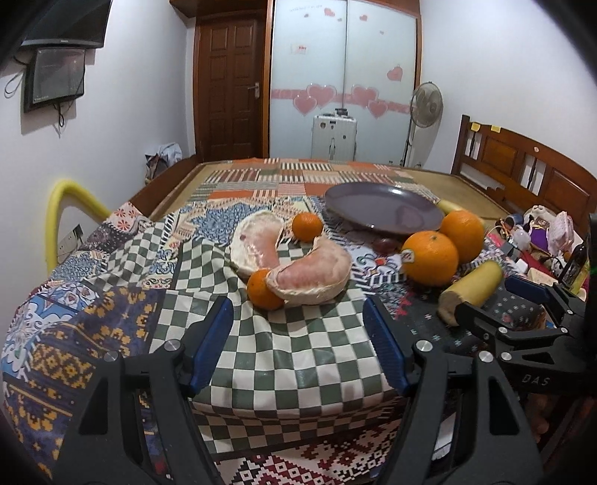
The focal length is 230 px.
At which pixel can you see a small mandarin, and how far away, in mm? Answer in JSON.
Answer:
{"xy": [263, 289], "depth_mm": 177}

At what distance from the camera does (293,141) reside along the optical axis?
6.802 ft

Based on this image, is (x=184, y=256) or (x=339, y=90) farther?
(x=339, y=90)

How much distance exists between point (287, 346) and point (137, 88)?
205.3 centimetres

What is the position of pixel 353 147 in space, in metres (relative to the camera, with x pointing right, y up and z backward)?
(0.448, 0.772, -1.763)

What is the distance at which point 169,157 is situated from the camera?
1.565 meters

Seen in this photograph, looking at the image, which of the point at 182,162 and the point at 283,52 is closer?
the point at 182,162

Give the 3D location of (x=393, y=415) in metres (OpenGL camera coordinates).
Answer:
(0.089, -0.164, -0.155)

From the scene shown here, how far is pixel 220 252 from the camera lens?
247mm

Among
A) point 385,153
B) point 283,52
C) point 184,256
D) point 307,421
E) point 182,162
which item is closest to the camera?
point 307,421

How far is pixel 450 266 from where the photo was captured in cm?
18.3

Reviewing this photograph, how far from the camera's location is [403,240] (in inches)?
10.98

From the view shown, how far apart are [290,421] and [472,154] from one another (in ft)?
6.207

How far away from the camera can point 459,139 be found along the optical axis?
1354 mm

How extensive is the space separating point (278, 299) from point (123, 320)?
145 mm

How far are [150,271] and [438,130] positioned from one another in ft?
7.498

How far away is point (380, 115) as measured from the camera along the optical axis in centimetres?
194.4

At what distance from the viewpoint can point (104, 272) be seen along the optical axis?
236 millimetres
